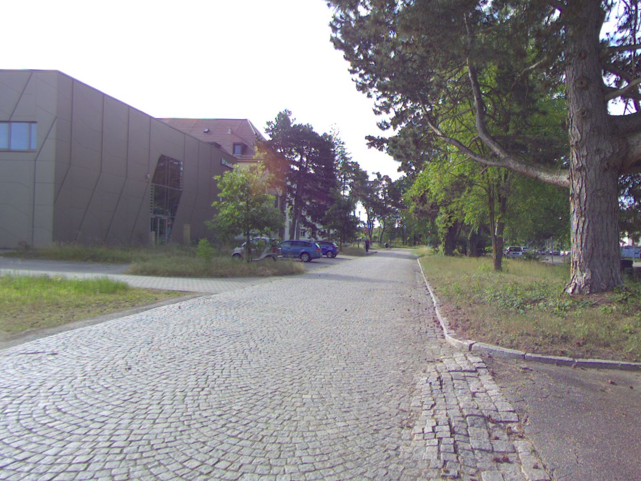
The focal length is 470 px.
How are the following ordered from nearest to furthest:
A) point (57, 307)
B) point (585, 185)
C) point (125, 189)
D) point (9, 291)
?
1. point (585, 185)
2. point (57, 307)
3. point (9, 291)
4. point (125, 189)

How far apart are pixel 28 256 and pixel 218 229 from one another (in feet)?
26.9

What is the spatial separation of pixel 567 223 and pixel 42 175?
28.4 m

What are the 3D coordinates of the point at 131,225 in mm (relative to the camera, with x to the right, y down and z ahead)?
(-13645, -1073, 35928)

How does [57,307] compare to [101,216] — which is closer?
[57,307]

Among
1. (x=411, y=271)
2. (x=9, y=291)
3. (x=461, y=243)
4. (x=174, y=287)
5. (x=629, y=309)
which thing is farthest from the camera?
(x=461, y=243)

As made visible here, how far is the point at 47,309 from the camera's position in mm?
9549

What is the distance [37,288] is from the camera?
11.6m

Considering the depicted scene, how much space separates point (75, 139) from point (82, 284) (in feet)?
68.2

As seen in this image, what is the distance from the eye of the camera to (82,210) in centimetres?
3099

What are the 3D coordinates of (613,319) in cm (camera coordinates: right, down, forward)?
(456, 118, 678)

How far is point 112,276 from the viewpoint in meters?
15.5

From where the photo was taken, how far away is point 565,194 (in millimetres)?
9200

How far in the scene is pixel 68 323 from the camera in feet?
26.1

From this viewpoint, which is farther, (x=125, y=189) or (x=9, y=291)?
(x=125, y=189)

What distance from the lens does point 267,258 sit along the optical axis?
81.7ft

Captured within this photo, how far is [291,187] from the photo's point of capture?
7087 centimetres

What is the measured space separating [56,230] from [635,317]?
30.0m

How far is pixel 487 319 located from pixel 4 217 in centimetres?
2989

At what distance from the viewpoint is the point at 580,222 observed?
8857 mm

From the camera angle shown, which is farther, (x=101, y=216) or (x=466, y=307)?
(x=101, y=216)

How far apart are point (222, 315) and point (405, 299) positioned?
5.01 m

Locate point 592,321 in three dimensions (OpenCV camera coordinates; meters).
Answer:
(4.21, 1.21, 6.77)
